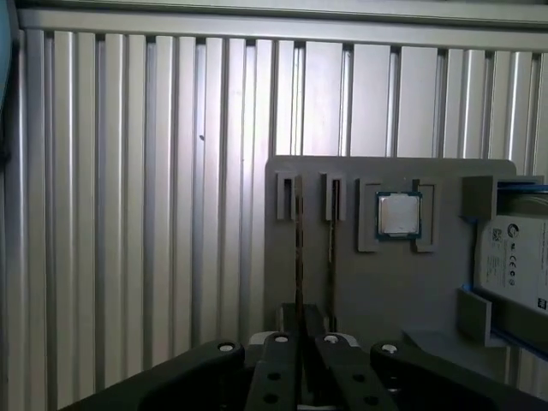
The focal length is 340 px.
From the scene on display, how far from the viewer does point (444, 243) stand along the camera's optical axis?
27.5cm

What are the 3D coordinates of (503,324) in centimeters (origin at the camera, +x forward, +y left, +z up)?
(24.0, -16.4, -8.3)

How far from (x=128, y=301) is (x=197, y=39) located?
22.0 cm

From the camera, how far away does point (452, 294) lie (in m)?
0.278

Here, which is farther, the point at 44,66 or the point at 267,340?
the point at 44,66

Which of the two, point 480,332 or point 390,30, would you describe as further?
point 390,30

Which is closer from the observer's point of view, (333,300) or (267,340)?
(267,340)

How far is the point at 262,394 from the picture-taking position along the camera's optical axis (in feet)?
0.265

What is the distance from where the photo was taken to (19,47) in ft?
0.863

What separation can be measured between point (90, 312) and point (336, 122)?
255 mm

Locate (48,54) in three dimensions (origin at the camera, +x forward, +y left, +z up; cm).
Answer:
(26.6, 18.0, 12.4)

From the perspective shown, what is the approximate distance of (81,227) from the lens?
0.274 metres

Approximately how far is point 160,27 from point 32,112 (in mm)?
122

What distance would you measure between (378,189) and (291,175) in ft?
0.227

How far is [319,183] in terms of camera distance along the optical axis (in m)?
0.267

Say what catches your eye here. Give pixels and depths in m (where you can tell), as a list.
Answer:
- drive (514, 257): 0.230 m
- gray tray (385, 291): 0.276 m
- bare table (129, 214): 0.274 m
- square chip (399, 214): 0.261 m
- ram (298, 248)

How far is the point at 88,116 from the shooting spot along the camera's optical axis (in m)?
0.269

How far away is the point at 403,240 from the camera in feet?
0.900
